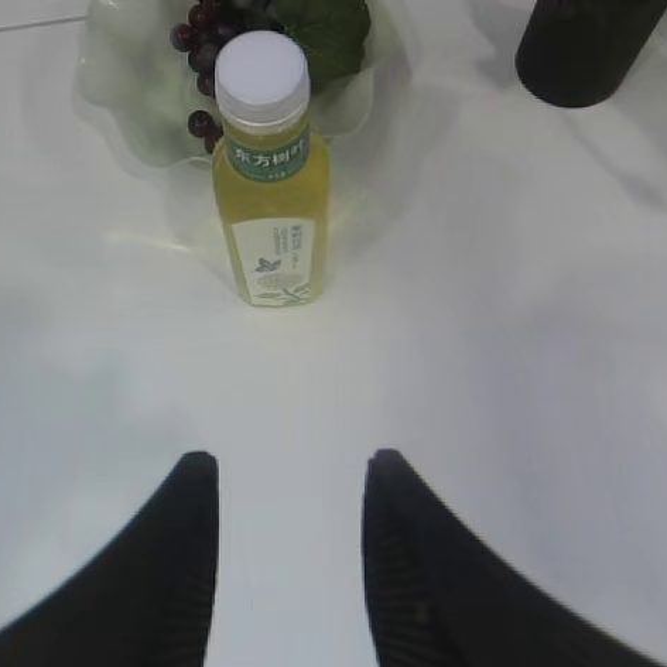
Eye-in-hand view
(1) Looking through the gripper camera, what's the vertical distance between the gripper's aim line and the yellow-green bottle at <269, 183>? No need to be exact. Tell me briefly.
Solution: 12 millimeters up relative to the gripper axis.
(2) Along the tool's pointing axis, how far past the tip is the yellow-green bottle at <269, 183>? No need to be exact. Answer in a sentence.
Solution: It's 237 millimeters.
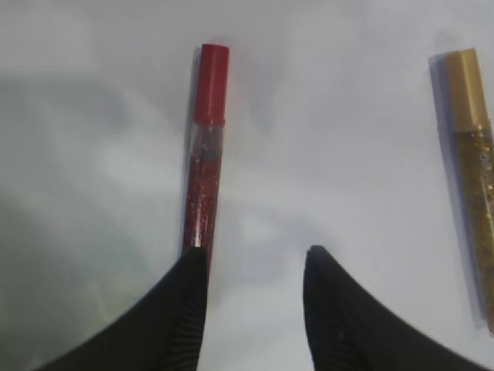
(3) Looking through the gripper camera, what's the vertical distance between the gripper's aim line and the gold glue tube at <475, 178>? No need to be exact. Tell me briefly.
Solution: 12 millimeters up relative to the gripper axis.
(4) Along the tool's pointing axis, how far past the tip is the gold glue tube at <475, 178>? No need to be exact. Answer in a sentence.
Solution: It's 50 millimeters.
